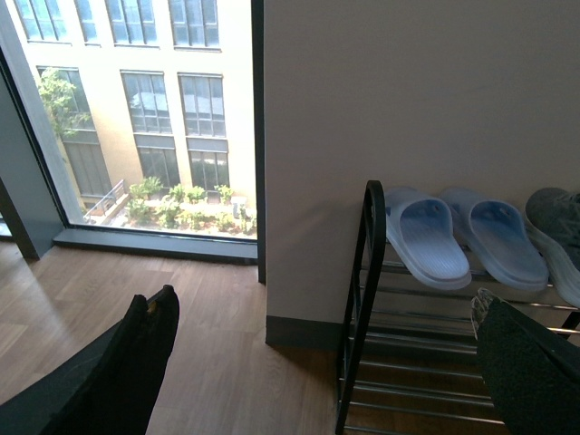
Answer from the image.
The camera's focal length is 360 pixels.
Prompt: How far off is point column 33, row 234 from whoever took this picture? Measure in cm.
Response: It's roughly 119.9 cm from the lens.

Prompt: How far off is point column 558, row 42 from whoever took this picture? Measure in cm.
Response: It's roughly 47.0 cm from the lens.

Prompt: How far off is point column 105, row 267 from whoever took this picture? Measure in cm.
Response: It's roughly 121.8 cm from the lens.

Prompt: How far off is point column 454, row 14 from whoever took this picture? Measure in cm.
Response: It's roughly 46.8 cm from the lens.

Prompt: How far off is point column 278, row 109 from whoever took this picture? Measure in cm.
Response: It's roughly 57.0 cm from the lens.

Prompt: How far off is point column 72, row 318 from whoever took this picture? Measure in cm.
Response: It's roughly 103.4 cm from the lens.

